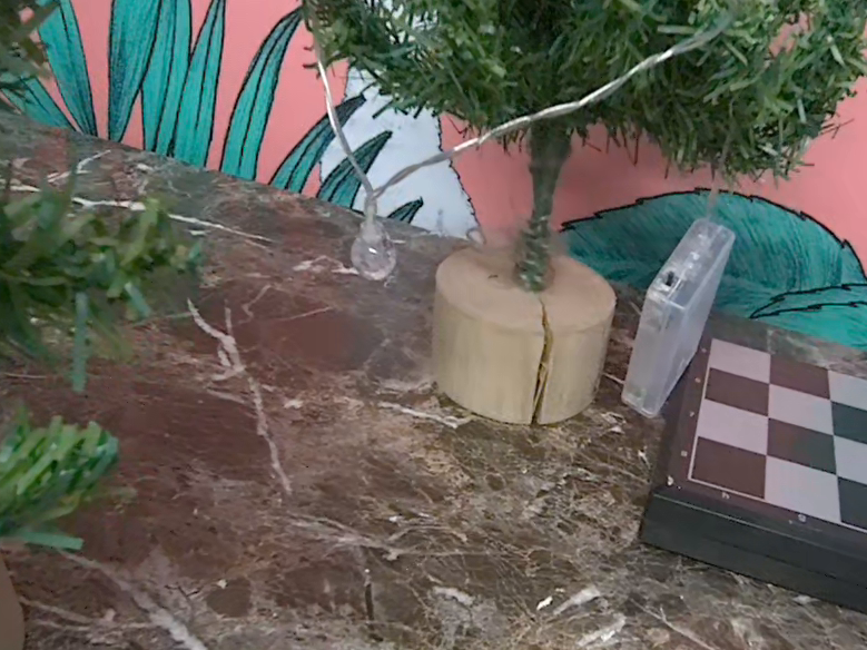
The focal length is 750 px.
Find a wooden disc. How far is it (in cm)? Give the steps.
Position in the image: (518, 346)
Opposite edges: (435, 328), (606, 347)
Size in pixels = sqrt((606 - 435)^2 + (347 - 328)^2) = 172 px
True size ≈ 8.6 cm
Depth = focal length * true size / size in pixels = 750 * 8.6 / 172 = 37.5 cm
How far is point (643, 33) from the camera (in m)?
0.232
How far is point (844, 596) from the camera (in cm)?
31.1
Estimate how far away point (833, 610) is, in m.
0.314
